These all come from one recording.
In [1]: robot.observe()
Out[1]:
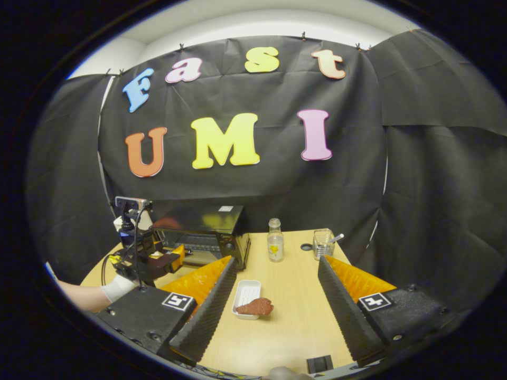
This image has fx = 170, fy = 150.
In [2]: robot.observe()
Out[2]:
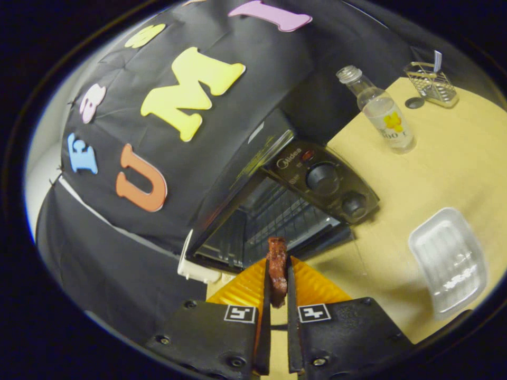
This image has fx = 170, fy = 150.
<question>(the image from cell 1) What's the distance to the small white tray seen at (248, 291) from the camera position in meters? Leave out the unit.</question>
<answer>0.438</answer>
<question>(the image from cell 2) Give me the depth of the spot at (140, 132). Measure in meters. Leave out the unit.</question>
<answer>0.525</answer>
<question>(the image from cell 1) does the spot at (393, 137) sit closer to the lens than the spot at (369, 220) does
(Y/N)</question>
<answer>Y</answer>
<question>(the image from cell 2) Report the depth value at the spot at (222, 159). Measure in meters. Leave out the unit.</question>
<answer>0.582</answer>
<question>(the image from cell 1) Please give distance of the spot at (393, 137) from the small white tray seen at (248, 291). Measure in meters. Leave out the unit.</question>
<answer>1.046</answer>
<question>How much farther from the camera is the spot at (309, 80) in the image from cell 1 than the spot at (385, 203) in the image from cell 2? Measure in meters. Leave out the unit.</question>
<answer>0.484</answer>
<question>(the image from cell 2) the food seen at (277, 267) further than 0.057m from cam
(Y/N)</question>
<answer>Y</answer>
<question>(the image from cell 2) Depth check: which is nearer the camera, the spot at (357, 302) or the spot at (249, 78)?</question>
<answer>spot at (357, 302)</answer>
